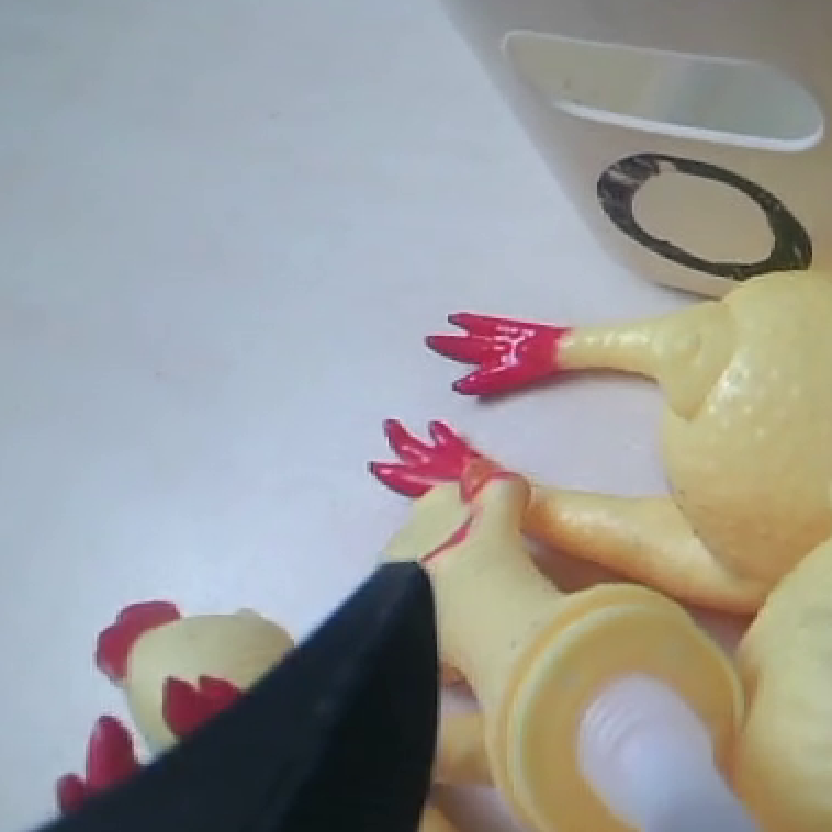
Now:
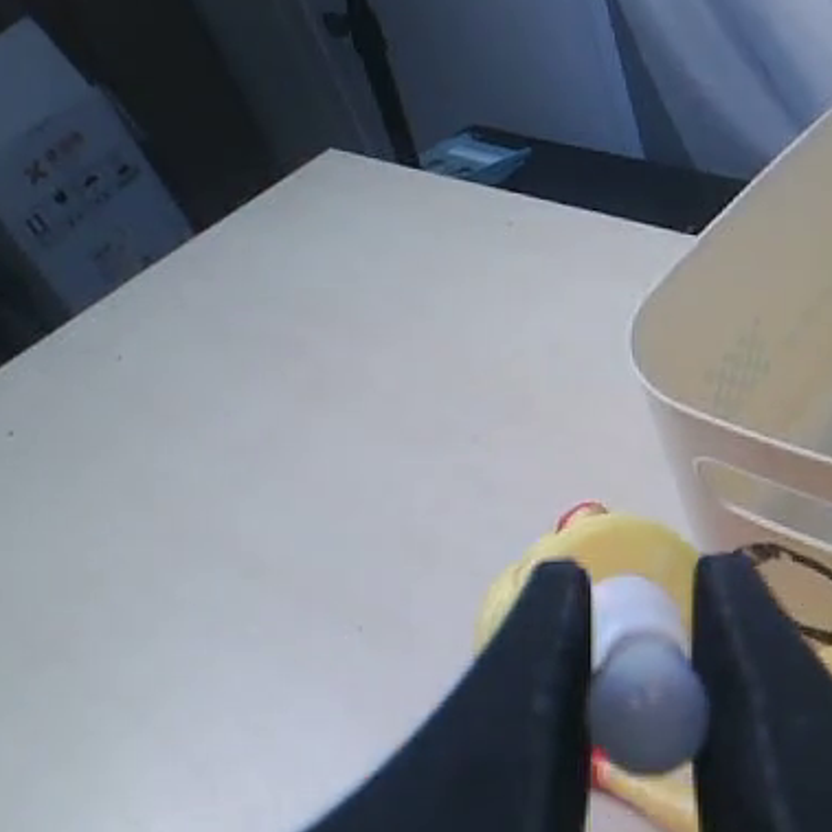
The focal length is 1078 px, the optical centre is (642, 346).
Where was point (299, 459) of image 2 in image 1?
[64, 186]
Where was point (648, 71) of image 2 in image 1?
out of view
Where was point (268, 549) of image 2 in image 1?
[40, 304]
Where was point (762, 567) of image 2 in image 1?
[641, 192]
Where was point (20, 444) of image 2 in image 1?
out of view
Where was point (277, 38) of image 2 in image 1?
out of view
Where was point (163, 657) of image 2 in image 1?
out of view
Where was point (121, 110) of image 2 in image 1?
out of view
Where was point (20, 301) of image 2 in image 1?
out of view
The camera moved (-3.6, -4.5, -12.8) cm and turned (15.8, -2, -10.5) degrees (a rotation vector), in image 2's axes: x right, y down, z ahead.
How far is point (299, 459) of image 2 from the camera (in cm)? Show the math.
Same point in image 1: (64, 186)
Lens distortion: small
Without the rotation = (64, 186) rotated by (-15.8, 2, 10.5) degrees = (130, 387)
Disparity in x = 130 − 299 = -169 px
Pixels from centre = 130 − 642 = -512 px
Depth = (focal length × move right − pixels from centre × move ahead) / disparity = (1078 × (-3.6) − (-512) × (-12.8)) / (-169) = (-3880.8 − 6553.6) / (-169) = -10434.4 / (-169) = 61.7 cm
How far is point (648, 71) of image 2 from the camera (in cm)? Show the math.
Same point in image 1: out of view, so can't triangulate
Depth by eye ≈ 109.5 cm
